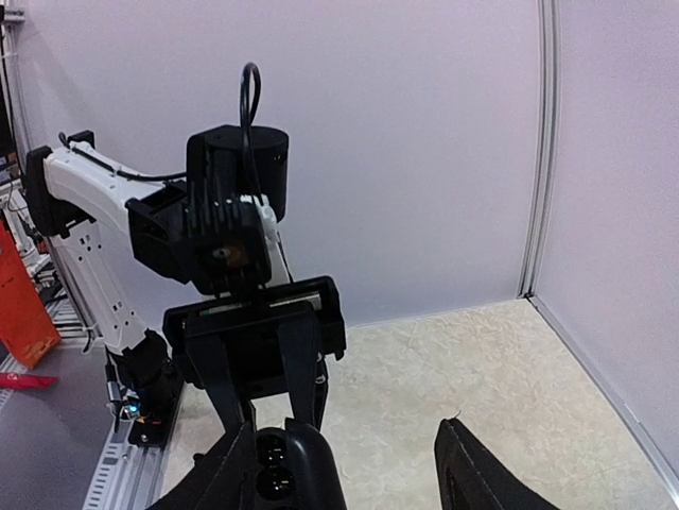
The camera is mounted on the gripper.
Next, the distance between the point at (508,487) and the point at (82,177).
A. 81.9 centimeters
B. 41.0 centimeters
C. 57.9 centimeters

B.

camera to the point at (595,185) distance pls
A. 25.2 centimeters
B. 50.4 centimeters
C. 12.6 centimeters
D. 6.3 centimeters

B.

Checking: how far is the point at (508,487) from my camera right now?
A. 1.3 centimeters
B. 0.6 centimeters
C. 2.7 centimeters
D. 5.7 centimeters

D.

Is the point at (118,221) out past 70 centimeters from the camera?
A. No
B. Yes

A.

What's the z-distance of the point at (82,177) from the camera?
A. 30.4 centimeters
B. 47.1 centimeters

A.

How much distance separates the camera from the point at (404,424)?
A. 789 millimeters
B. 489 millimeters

B.

